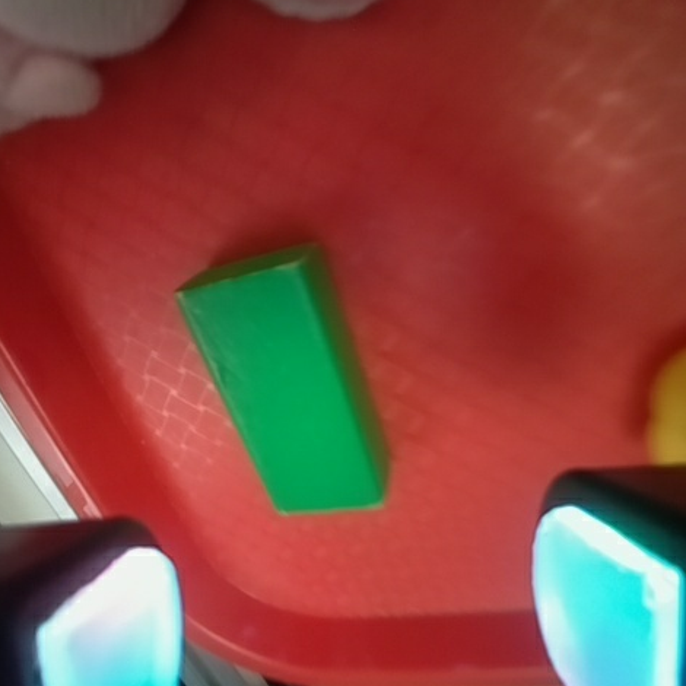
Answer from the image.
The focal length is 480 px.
- Is the green block at 289,378 small enough across to fit a 0.56 inches opening?
- no
- How long do you think the green block at 289,378 is?
- 2.4 inches
- Need depth of the green block at 289,378 from the camera.
- 4.0 inches
